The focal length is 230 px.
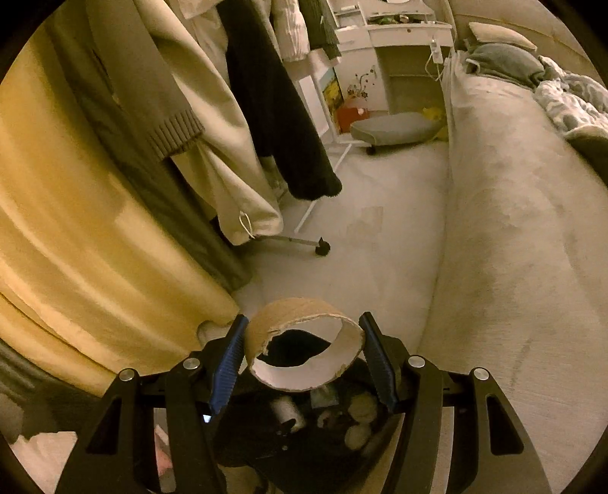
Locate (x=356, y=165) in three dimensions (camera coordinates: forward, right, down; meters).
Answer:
(1.030, 0.248, -0.429)

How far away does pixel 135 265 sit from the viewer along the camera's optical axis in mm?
433

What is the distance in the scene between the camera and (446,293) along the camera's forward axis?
290mm

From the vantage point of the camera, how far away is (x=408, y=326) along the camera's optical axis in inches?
20.84

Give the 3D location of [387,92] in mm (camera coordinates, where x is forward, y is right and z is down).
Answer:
(1120, 511, -1006)

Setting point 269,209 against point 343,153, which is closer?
point 269,209

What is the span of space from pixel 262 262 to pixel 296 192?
1.278ft

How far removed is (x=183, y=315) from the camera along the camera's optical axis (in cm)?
60.8

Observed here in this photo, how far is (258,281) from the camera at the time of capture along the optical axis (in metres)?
0.790

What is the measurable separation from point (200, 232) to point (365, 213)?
564mm

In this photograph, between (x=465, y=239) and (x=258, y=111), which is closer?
(x=465, y=239)

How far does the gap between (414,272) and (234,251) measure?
585 millimetres

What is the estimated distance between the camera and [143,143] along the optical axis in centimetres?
22.8

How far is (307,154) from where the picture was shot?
42.9 cm

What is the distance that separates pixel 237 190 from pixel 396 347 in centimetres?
40.0

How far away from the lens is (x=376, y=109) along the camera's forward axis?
122.7 centimetres
